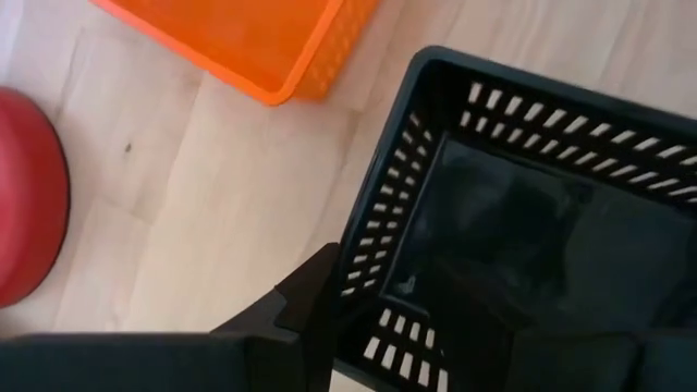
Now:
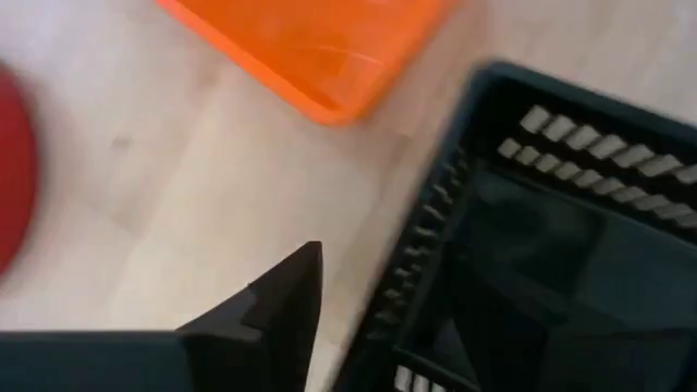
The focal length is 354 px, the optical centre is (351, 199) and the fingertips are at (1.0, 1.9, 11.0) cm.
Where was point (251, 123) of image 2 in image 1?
[230, 118]
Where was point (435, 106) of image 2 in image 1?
[379, 81]
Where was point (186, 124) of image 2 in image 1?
[178, 125]
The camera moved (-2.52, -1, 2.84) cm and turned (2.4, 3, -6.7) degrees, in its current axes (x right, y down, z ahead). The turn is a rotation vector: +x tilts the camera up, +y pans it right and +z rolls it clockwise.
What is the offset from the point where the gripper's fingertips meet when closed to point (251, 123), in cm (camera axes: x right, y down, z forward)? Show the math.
Match in image 1: (230, 118)
Lens distortion: small
With the camera's turn undone = (230, 118) rotated by (-2.4, -3, 6.7) degrees = (220, 117)
Disparity in x = 220 − 251 = -31 px
Pixels from centre = 220 − 351 = -131 px
Depth = (focal length × move right − pixels from centre × move ahead) ÷ disparity = (354 × (-2.52) − (-131) × 2.84) ÷ (-31) = (-892.08 − (-372.04)) ÷ (-31) = -520.04 ÷ (-31) = 16.8 cm
Right of the camera = (x − centre x) × depth ÷ focal length = (251 − 351) × 16.8 ÷ 354 = -4.7 cm
Down from the camera = (y − centre y) × depth ÷ focal length = (123 − 199) × 16.8 ÷ 354 = -3.6 cm
From the fingertips = (right, down, depth) − fingertips = (-4.7, -3.6, 16.8) − (1.0, 1.9, 11.0) = (-5.7, -5.5, 5.8) cm
Between the fingers? no
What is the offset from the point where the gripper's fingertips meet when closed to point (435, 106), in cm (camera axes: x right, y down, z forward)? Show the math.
Match in image 1: (379, 81)
Lens distortion: small
With the camera's turn undone = (379, 81) rotated by (-2.4, -3, 6.7) degrees = (373, 101)
Disparity in x = 373 − 435 = -62 px
Pixels from centre = 373 − 351 = 22 px
Depth = (focal length × move right − pixels from centre × move ahead) ÷ disparity = (354 × (-2.52) − 22 × 2.84) ÷ (-62) = (-892.08 − 62.48) ÷ (-62) = -954.56 ÷ (-62) = 15.4 cm
Right of the camera = (x − centre x) × depth ÷ focal length = (435 − 351) × 15.4 ÷ 354 = 3.7 cm
Down from the camera = (y − centre y) × depth ÷ focal length = (106 − 199) × 15.4 ÷ 354 = -4.0 cm
From the fingertips = (right, down, depth) − fingertips = (3.7, -4.0, 15.4) − (1.0, 1.9, 11.0) = (2.7, -5.9, 4.4) cm
Between the fingers? no
